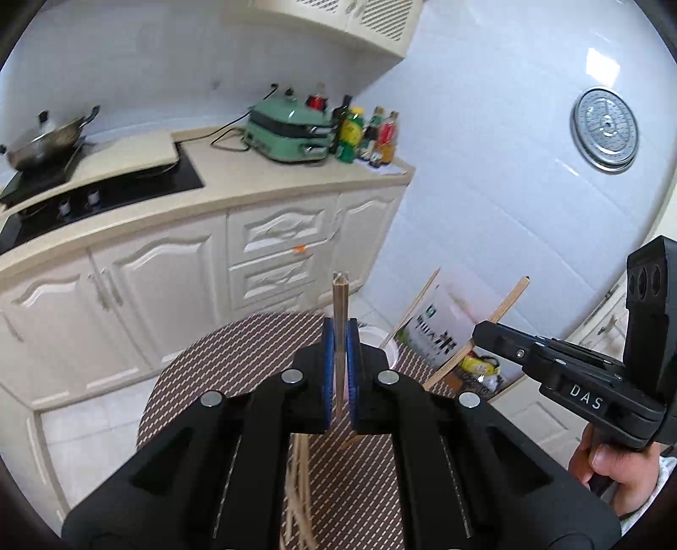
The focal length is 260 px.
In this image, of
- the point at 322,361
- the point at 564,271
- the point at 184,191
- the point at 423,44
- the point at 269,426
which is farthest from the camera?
the point at 423,44

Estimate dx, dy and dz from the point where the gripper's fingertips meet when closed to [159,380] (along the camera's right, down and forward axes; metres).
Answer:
(-0.291, 0.158, 0.184)

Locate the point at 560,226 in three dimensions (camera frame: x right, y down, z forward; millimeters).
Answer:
(781, -122, 673)

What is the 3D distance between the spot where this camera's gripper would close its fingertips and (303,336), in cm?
35.9

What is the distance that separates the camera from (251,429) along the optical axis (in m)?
0.05

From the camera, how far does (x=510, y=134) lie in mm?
718

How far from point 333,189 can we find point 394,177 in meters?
0.32

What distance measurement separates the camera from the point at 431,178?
40.74 inches

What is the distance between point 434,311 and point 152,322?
1.05 meters

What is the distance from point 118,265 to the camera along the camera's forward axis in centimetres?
48.7

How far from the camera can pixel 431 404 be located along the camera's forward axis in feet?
0.21

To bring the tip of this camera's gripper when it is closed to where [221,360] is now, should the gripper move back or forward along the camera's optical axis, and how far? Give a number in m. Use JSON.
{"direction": "forward", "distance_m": 0.253}

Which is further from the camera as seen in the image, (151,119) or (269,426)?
(151,119)

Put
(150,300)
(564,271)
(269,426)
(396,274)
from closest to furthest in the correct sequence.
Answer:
(269,426) < (150,300) < (564,271) < (396,274)

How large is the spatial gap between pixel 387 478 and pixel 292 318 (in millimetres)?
341

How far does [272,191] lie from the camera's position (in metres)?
0.69

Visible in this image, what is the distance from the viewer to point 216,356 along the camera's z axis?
385 mm

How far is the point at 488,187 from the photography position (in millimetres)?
854

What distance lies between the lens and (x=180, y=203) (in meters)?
0.54

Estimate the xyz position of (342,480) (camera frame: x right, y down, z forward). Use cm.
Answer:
(0.4, 31.9, 28.0)

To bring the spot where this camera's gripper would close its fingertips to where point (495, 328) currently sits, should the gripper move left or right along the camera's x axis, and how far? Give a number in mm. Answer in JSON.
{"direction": "right", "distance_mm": 100}

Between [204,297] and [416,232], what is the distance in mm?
930

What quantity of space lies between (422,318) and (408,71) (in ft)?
3.62

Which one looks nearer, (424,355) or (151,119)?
(151,119)

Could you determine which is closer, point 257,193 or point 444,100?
point 257,193

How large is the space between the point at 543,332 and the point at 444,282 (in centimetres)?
51.9

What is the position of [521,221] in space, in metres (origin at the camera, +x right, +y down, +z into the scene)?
(0.671, -0.146, 0.788)
